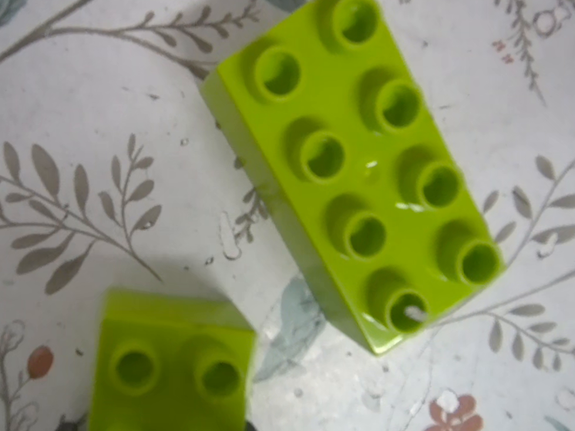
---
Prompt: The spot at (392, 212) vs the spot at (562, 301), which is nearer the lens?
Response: the spot at (392, 212)

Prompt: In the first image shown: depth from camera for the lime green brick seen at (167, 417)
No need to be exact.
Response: 73 mm

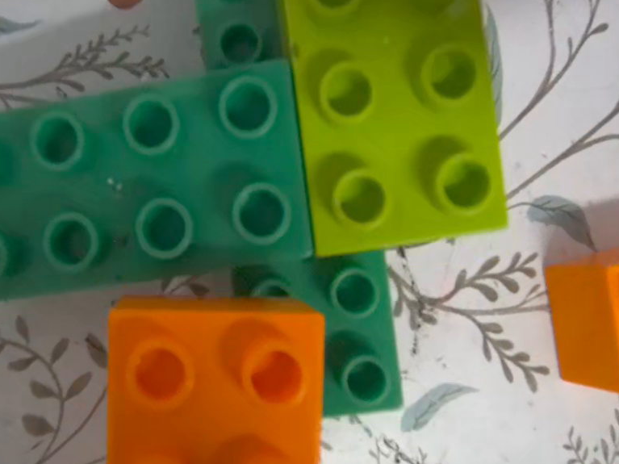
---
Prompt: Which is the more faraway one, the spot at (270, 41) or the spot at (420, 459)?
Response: the spot at (420, 459)

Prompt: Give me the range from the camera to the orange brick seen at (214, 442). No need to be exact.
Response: 71 mm

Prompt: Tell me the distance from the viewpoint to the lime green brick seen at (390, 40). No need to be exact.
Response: 100 mm

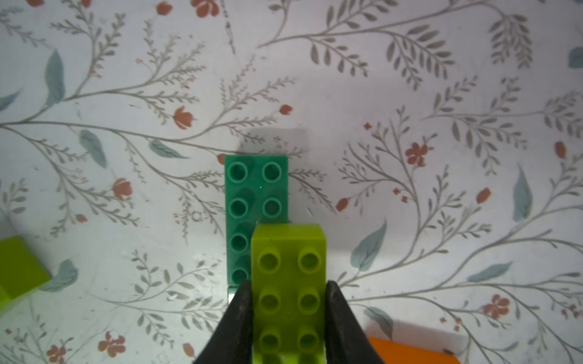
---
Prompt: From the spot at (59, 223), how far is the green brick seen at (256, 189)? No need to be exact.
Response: 126 mm

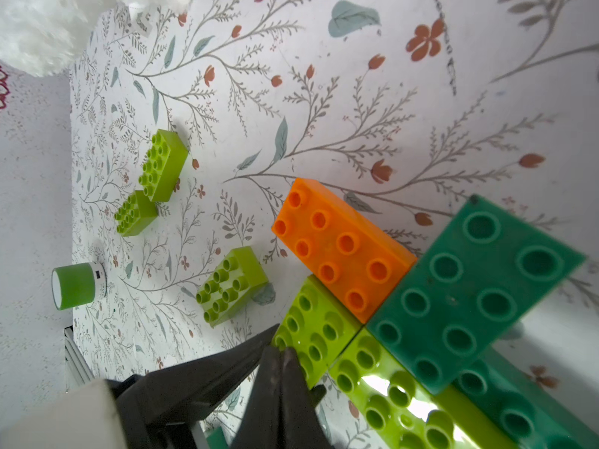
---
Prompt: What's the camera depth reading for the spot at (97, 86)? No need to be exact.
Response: 367 mm

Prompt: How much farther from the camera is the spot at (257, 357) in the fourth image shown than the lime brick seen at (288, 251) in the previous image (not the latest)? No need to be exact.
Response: 74 mm

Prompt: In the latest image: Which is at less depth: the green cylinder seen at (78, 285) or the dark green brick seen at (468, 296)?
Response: the dark green brick

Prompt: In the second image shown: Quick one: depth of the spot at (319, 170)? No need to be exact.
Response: 97 mm

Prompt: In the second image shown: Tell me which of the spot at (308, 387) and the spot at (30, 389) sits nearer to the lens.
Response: the spot at (308, 387)

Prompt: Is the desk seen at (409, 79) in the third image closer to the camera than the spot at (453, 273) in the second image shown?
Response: yep

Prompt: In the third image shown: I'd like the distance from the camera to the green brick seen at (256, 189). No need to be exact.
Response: 100 mm

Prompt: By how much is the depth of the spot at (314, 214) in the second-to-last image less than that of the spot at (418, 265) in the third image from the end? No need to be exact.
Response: 23 mm

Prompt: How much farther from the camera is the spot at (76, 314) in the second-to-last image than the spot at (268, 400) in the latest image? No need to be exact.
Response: 59 mm

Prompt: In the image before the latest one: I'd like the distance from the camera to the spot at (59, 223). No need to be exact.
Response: 122 mm

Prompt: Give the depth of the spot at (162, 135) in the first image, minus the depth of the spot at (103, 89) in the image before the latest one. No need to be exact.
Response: -32 mm

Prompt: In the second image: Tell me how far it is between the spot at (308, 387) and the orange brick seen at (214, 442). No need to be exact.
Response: 14 mm

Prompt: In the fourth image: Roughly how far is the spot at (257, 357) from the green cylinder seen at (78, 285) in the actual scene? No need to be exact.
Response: 371 mm

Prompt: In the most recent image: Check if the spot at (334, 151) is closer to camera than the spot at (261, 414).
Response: nope

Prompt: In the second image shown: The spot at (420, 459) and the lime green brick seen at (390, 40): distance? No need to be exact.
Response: 99 mm

